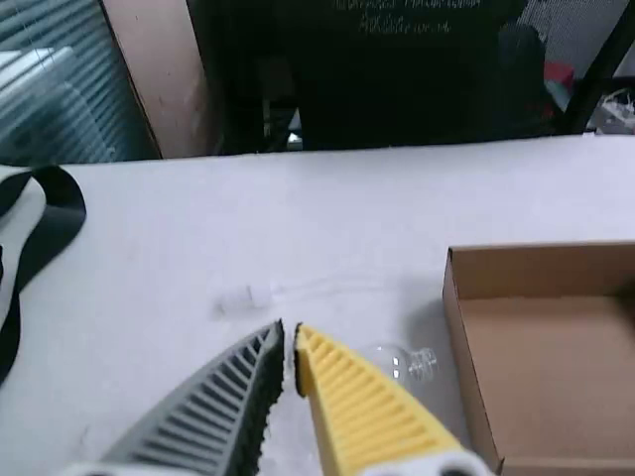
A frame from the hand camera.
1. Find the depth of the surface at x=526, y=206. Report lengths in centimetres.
38.6
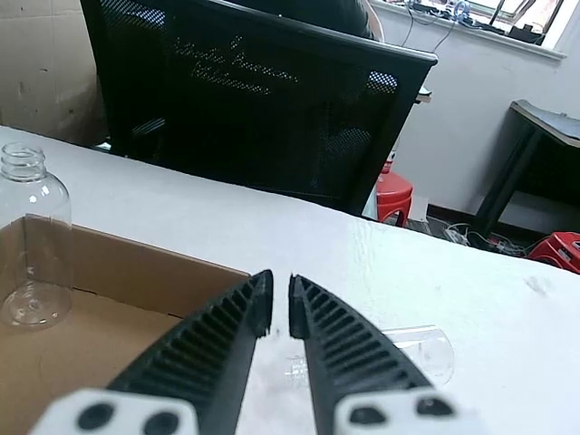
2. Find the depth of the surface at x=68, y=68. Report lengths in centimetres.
112.5
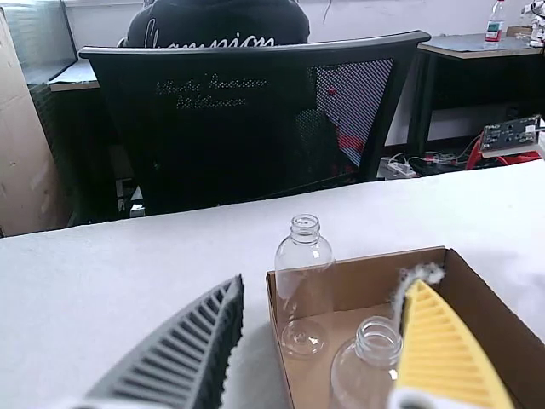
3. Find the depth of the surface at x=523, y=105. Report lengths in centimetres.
204.7
